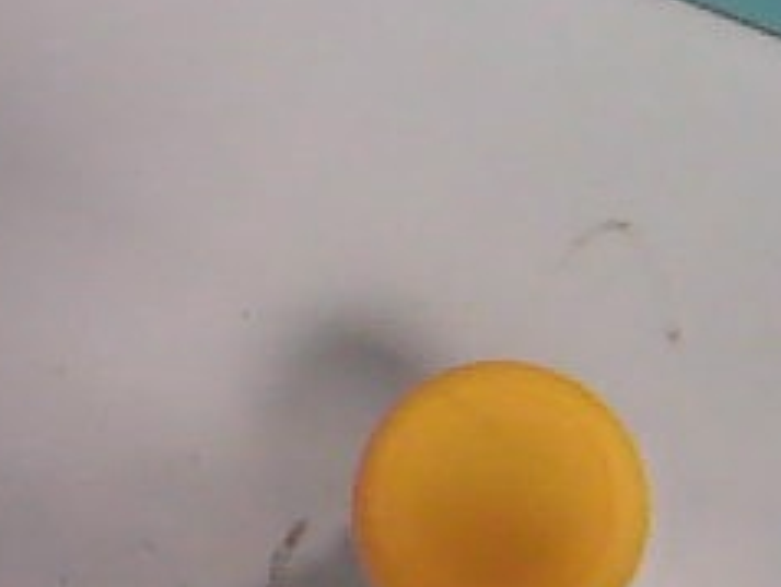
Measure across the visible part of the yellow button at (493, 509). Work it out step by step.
True size ≈ 3.7 cm
Edge pixels: (356, 509), (648, 509)
Size in pixels = 648 − 356 = 292 px
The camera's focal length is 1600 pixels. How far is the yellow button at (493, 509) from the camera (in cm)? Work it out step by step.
Depth = focal length × true size ÷ size in pixels = 1600 × 3.7 ÷ 292 = 20.3 cm
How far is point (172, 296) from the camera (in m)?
0.293
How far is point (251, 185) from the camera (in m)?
0.298
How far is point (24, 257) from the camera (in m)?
0.296
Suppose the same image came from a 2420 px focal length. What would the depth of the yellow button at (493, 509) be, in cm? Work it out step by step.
Depth = focal length × true size ÷ size in pixels = 2420 × 3.7 ÷ 292 = 30.7 cm
